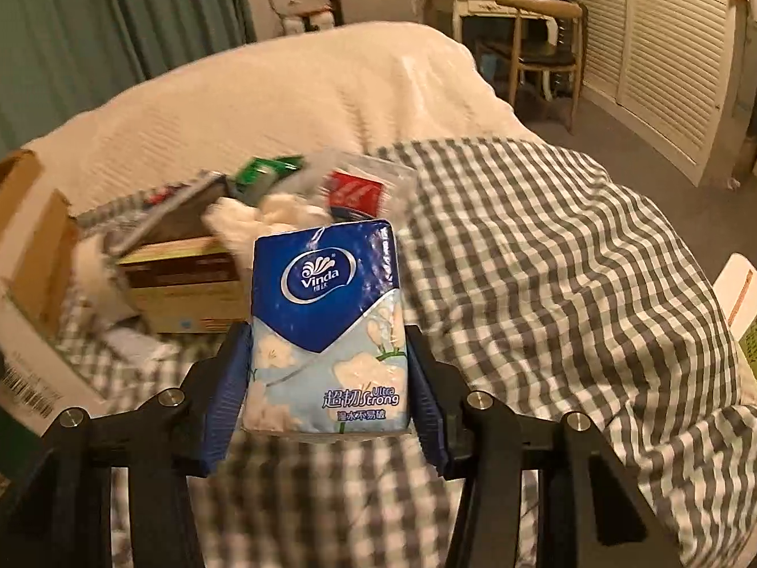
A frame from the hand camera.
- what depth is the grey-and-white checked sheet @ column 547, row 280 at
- The grey-and-white checked sheet sits about 8.8 inches away.
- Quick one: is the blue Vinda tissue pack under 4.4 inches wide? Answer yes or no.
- yes
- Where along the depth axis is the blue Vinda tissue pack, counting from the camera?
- Approximately 3.8 inches.
